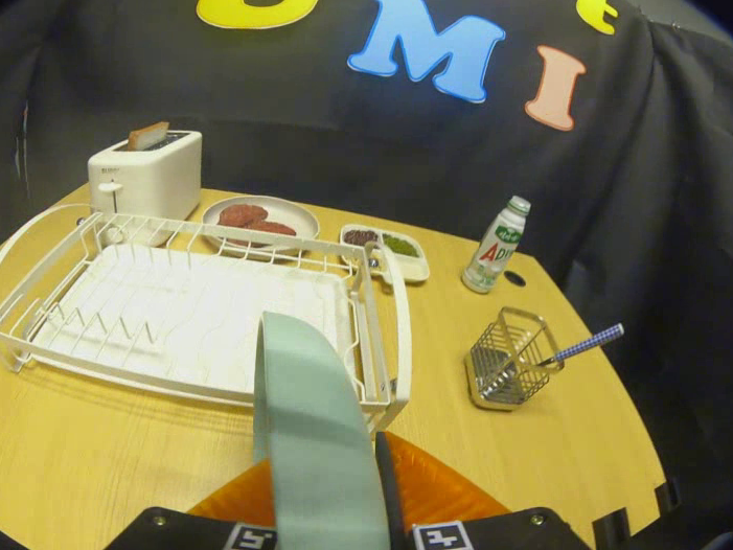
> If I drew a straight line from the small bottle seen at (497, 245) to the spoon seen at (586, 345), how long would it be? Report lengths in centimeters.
26.9
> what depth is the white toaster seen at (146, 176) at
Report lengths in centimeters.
36.5
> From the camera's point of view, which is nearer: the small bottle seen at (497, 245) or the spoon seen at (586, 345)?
spoon
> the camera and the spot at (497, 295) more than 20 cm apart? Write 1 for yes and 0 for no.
1
